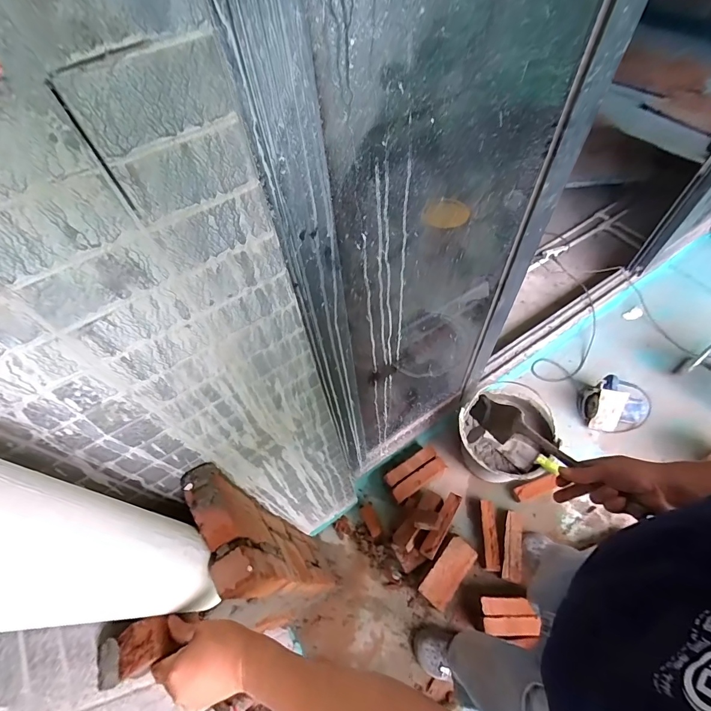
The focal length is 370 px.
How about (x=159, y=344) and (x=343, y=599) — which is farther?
(x=343, y=599)

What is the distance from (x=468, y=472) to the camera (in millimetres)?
1388

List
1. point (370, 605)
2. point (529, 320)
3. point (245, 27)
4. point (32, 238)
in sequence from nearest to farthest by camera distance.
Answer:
point (32, 238)
point (245, 27)
point (370, 605)
point (529, 320)

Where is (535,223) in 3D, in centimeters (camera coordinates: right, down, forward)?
(38.3, -28.0, 77.8)

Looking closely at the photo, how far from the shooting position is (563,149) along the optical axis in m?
0.650

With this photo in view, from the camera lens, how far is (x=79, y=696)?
14.74 inches

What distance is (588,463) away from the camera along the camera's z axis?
582mm

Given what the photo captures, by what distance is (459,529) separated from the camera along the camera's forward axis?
1.313m

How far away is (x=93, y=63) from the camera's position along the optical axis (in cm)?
20.5

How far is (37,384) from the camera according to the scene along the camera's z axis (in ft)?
1.034

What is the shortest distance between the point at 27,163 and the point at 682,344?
91.13 inches

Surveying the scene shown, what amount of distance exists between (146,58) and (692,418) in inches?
73.90

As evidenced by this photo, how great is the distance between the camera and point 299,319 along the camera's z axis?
0.454 metres

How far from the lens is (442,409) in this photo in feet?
4.582

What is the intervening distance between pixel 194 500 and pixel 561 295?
1.924 metres

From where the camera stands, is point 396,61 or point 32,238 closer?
point 32,238

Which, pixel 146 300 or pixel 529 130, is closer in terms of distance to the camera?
pixel 146 300

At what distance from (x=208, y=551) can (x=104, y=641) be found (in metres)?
0.135

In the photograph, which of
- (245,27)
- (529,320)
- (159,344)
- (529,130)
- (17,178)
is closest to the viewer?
(17,178)

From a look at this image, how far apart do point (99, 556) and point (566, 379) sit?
5.600 ft

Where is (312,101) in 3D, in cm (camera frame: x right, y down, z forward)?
(-4.1, -24.4, 35.1)

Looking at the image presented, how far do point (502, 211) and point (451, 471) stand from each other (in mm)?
1008

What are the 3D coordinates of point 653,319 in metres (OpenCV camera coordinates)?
(1.441, -0.173, 1.771)
